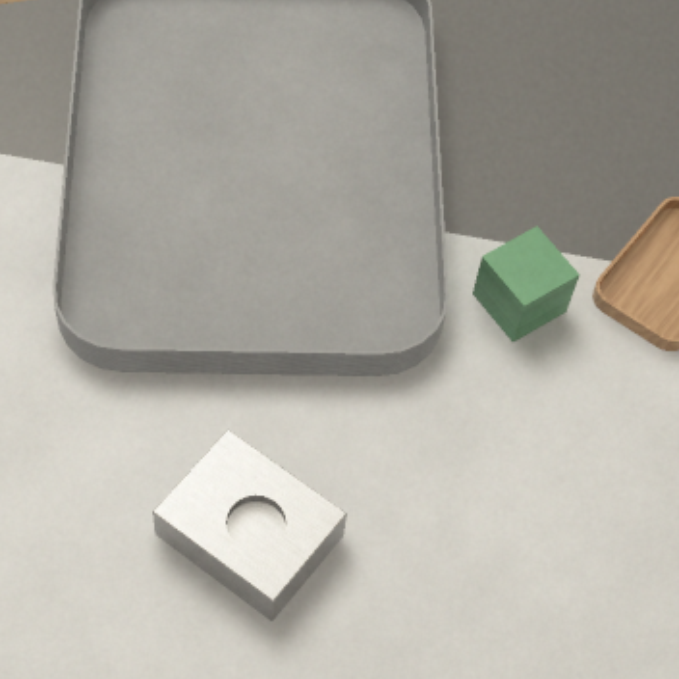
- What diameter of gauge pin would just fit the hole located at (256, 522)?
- About 1 inch.
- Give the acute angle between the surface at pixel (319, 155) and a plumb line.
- About 90 deg.
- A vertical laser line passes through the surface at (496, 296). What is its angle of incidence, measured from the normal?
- About 90 deg.
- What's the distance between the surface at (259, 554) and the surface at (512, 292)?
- About 7 inches.
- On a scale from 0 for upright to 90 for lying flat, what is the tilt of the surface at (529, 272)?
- About 90 deg.
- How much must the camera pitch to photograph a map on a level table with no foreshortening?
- About 31 deg.
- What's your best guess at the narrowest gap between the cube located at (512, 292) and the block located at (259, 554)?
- About 6 inches.
